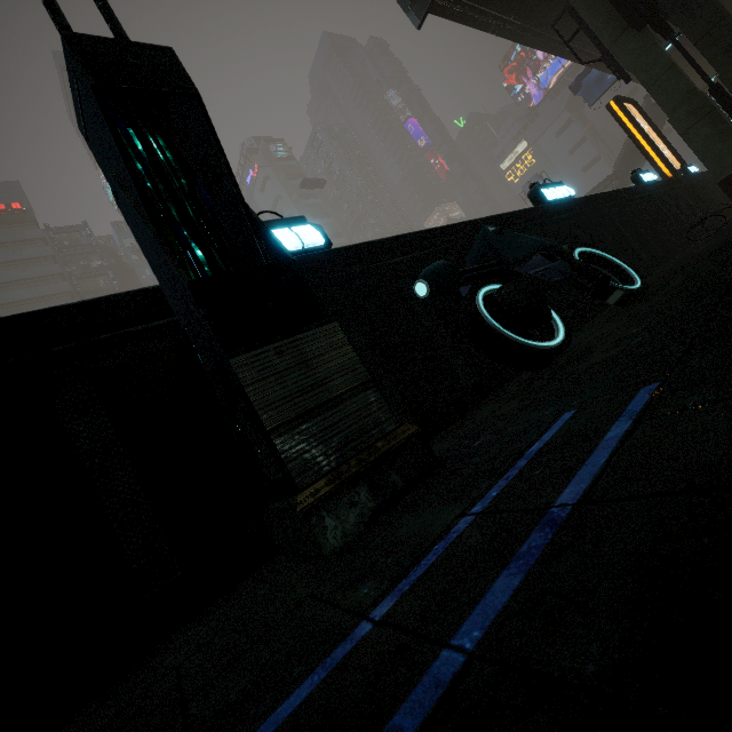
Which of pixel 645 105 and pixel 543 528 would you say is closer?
pixel 543 528

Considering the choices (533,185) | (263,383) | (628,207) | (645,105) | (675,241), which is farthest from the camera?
(645,105)

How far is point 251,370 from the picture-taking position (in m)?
1.71

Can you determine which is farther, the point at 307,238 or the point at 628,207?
the point at 628,207

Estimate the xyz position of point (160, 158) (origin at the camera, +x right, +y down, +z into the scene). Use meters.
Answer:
(-1.37, -1.39, 2.44)

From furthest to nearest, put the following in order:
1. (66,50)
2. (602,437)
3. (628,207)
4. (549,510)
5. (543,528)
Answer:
1. (628,207)
2. (66,50)
3. (602,437)
4. (549,510)
5. (543,528)

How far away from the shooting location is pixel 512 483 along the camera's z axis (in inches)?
45.9

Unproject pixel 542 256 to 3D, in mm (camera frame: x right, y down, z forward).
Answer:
(1894, -1171, 3924)

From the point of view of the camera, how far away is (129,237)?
195ft

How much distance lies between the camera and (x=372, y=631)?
82 cm

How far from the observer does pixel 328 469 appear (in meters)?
1.69

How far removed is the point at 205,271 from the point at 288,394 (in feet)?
3.14

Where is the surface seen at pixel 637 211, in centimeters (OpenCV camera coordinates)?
(589, -336, 793)

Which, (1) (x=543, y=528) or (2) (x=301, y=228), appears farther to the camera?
(2) (x=301, y=228)

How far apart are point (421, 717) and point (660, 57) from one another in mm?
16472

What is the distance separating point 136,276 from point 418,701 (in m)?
70.3

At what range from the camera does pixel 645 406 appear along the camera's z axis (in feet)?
3.74

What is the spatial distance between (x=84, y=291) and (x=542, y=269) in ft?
217

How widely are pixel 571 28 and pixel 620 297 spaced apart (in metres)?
20.8

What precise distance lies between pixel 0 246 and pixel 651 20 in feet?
223

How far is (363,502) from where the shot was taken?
165cm

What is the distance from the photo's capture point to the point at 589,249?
458 cm

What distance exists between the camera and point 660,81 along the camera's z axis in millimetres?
10961
